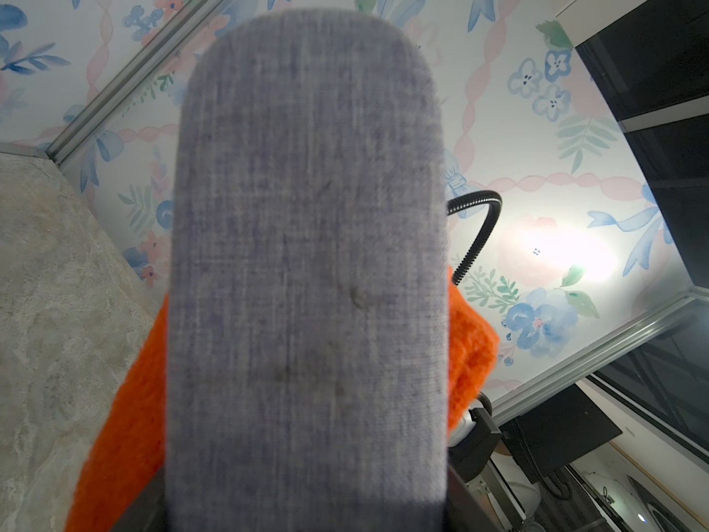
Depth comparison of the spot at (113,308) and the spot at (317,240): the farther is the spot at (113,308).
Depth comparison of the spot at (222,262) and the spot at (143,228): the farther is the spot at (143,228).
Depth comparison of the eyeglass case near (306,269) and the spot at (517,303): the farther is the spot at (517,303).
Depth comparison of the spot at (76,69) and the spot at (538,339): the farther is the spot at (538,339).
